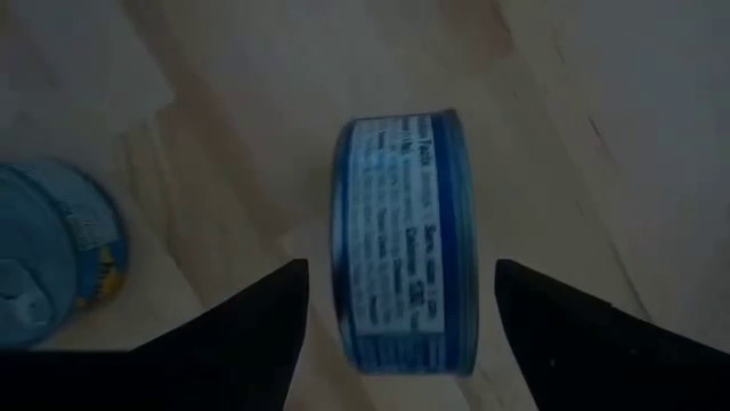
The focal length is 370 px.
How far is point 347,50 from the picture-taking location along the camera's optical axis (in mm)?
163

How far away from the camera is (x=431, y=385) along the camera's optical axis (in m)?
0.18

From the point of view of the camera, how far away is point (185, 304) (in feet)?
0.62

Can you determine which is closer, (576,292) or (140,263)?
(576,292)

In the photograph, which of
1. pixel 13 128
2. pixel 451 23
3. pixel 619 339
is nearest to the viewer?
pixel 619 339

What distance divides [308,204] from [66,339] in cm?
15.5

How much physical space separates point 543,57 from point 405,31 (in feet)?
0.20

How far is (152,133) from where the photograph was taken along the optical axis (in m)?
0.18

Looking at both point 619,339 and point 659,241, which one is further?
point 659,241

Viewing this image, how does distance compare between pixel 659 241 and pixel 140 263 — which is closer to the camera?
pixel 659 241

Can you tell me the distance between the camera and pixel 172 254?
7.29 inches

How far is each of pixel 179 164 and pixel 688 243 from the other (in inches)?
9.31

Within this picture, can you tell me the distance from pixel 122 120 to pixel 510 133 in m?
0.18

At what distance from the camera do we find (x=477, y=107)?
162mm

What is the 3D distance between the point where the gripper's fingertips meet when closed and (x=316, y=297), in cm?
8.5

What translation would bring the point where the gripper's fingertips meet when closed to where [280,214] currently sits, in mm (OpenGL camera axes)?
(-52, 16, -68)

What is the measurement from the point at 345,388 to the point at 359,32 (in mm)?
171

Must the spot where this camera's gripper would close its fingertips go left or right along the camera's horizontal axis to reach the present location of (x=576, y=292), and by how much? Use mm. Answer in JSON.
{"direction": "right", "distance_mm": 35}

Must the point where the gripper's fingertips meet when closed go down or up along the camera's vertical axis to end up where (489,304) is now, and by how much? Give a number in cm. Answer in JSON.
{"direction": "down", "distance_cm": 2.7}

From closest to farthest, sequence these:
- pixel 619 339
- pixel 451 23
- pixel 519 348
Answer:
pixel 619 339, pixel 519 348, pixel 451 23

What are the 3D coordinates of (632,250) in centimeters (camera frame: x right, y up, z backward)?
(12.0, -1.9, -16.6)

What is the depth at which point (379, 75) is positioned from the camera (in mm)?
163

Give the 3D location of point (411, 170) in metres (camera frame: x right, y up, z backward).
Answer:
(0.012, 0.010, -0.100)

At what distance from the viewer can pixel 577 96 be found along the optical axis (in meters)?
0.16

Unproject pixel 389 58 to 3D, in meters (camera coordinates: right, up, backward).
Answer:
(0.010, 0.065, -0.162)

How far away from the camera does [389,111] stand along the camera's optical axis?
165 mm

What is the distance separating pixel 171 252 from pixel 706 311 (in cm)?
25.4
